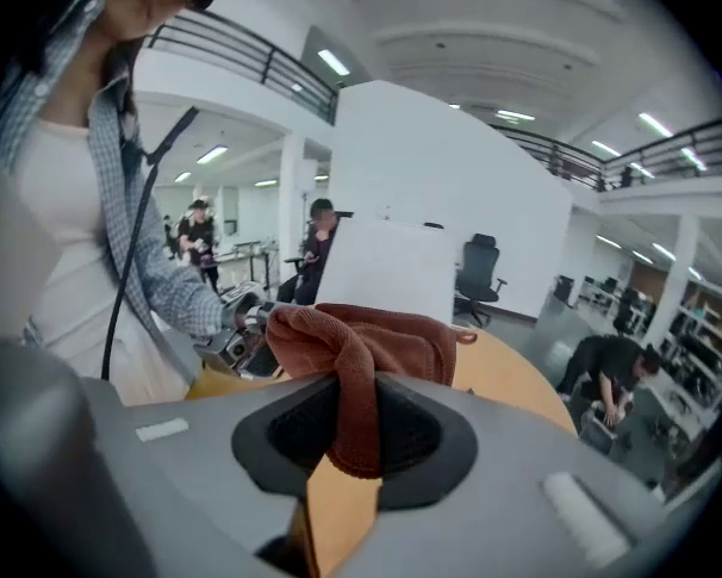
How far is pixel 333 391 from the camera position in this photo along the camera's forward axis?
3.51 inches

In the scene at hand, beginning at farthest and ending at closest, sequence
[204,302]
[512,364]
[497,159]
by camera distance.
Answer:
[497,159] > [512,364] > [204,302]

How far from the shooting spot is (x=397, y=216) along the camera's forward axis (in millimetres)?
2589

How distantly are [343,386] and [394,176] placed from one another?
297.6 centimetres

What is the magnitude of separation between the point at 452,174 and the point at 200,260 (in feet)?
11.808

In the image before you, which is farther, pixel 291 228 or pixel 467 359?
pixel 291 228

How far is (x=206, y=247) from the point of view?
1.924 meters

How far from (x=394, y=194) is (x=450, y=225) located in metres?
0.954

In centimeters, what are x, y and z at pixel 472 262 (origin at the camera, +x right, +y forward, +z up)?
(151.9, 220.4, 35.4)

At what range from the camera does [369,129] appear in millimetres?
2334

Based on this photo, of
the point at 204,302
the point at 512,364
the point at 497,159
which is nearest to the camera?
the point at 204,302

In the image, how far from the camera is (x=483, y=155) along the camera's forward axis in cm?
186.6

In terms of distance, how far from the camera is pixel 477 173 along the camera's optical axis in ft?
6.498

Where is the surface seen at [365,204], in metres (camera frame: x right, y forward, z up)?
(0.067, 2.723, 1.363)

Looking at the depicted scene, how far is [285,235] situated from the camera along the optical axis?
2.554 m

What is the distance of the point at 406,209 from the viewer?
2.508 meters

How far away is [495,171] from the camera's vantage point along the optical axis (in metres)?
1.871

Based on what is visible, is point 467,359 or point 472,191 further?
point 472,191

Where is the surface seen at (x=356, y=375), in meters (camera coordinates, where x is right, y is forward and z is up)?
(-0.002, 0.095, -0.049)

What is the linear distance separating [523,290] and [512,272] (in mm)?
350

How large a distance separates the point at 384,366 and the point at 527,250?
3093mm

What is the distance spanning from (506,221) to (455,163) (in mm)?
1082
